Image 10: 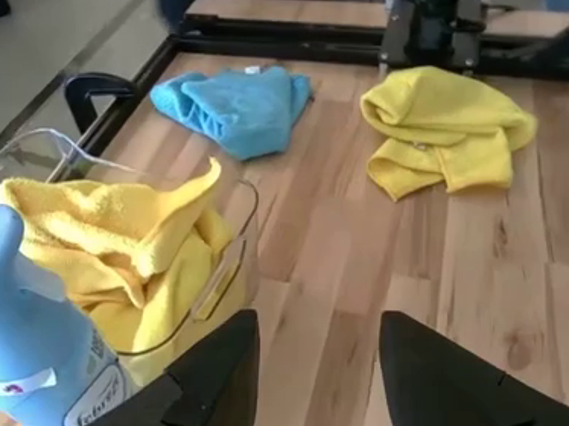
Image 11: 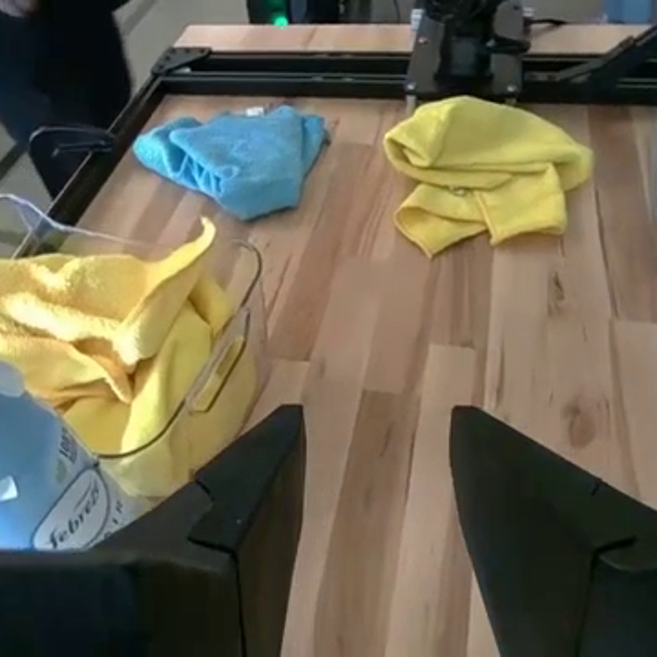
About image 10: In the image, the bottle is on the left.
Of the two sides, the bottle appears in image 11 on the left.
